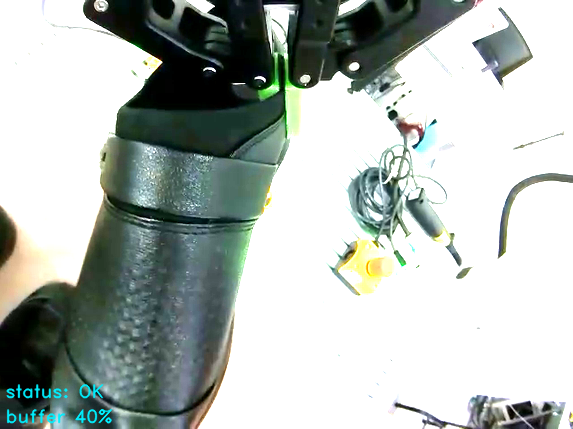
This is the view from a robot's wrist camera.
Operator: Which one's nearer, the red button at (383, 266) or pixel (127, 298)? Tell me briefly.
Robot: Going with pixel (127, 298).
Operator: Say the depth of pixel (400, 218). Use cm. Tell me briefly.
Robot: 65.3 cm or so.
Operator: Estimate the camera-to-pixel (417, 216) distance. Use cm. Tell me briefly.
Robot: The camera is 70.5 cm from pixel (417, 216).
